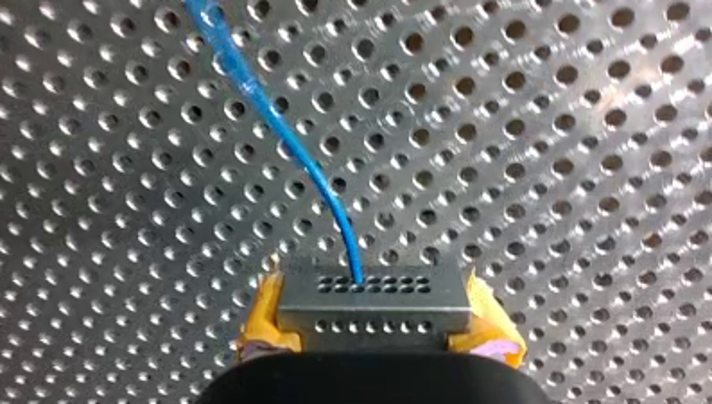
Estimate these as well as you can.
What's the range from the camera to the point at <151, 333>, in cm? 30.3cm
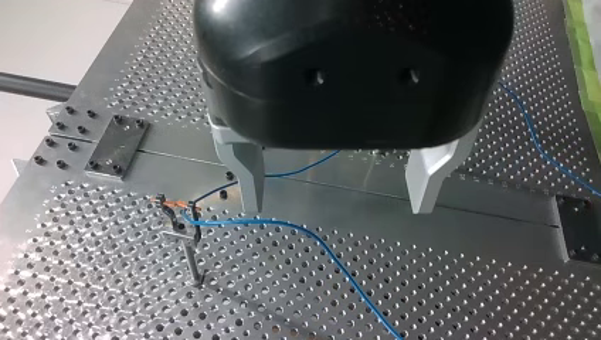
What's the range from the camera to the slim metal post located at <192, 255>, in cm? 44.0cm
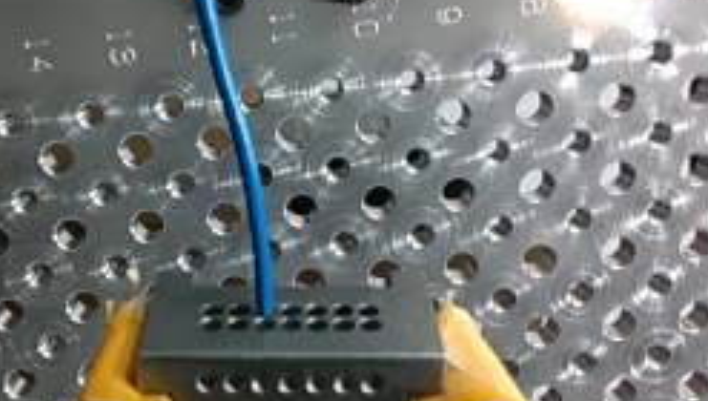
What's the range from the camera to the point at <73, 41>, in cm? 20.5cm
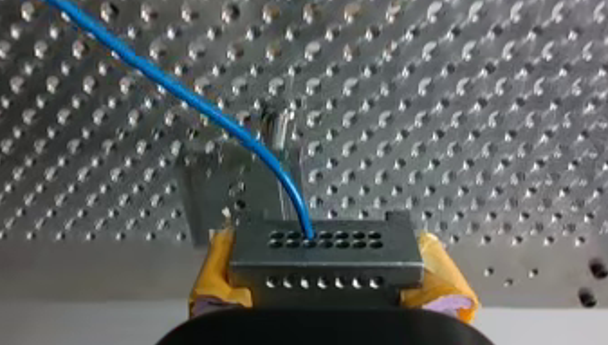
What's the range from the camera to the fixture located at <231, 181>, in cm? 33.2cm
